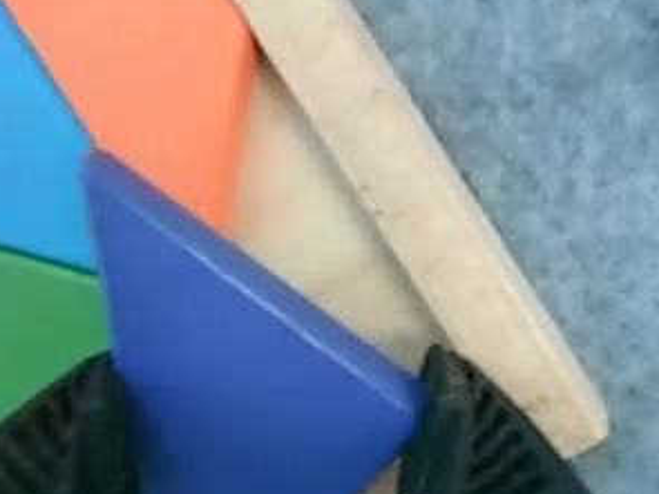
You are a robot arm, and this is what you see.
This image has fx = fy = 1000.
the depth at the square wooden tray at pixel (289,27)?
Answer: 11.6 cm
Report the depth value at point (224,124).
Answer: 12.2 cm
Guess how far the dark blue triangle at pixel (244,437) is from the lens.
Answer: 11.6 cm
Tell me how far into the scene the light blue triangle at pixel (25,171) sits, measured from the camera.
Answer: 13.0 cm
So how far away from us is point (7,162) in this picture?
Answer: 13.0 cm
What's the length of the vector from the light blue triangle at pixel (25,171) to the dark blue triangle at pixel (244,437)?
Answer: 4.6 cm
